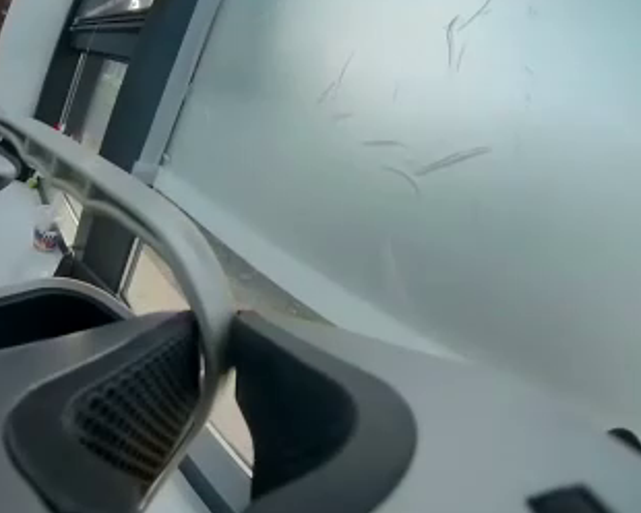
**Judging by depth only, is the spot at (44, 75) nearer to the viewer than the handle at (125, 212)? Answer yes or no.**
No

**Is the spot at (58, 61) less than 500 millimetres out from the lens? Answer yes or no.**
No

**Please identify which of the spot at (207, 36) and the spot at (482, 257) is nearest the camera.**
The spot at (482, 257)

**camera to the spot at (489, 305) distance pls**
Roughly 340 millimetres

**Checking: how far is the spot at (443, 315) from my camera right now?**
Roughly 363 millimetres

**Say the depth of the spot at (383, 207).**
Roughly 383 millimetres

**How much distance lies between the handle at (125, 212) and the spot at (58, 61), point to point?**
Roughly 1424 millimetres

